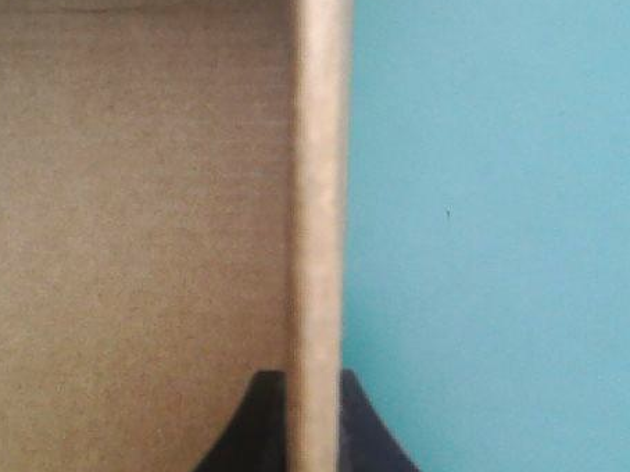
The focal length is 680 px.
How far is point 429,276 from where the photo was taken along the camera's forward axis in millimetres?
378

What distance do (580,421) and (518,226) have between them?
105 millimetres

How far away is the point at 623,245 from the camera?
374mm

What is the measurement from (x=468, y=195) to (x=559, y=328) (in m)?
0.086

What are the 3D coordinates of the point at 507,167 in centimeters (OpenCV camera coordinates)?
(10.8, -3.9, 39.0)

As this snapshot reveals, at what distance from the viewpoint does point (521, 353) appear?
0.364 m

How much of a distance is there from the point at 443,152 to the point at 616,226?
10.1cm

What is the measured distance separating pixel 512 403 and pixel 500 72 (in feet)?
0.613

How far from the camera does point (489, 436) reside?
1.166 feet

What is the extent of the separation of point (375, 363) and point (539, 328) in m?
0.088

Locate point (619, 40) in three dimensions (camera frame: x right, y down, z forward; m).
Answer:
(0.174, -0.112, 0.402)

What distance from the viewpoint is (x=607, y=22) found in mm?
406

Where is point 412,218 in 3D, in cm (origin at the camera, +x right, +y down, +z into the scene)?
(5.5, -1.0, 38.7)

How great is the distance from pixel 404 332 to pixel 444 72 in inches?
6.08

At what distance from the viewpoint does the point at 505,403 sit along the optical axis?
359mm

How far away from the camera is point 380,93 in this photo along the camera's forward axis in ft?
1.333

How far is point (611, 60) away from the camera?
0.400m

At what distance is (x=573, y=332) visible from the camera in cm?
36.5
